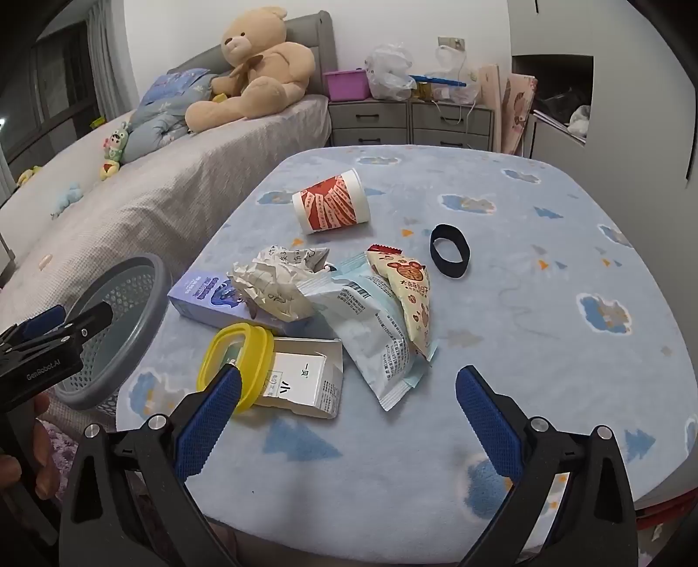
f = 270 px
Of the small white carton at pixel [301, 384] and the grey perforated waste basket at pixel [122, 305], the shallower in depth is the small white carton.
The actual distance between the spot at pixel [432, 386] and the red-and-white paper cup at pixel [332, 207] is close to 21.1 cm.
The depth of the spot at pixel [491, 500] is 11.6 cm.
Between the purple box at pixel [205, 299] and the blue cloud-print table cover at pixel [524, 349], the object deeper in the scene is the purple box.
